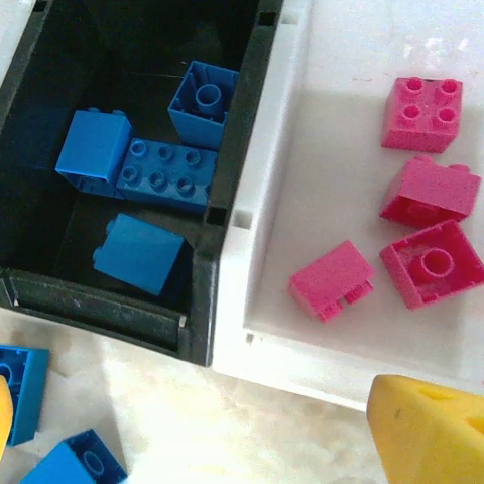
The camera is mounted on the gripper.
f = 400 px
Query: If the blue brick located at 97,141 switched sides relative to the gripper, would it end up on the camera's right?
Result: yes
Query: If the image were flipped left-to-right, on which side of the blue brick located at 97,141 would the blue block located at 200,106 be, right or left?
Result: left
Query: Viewed in portrait after a clockwise quarter-turn, does the blue lego located at 163,173 lie toward the bottom or top?
Result: top
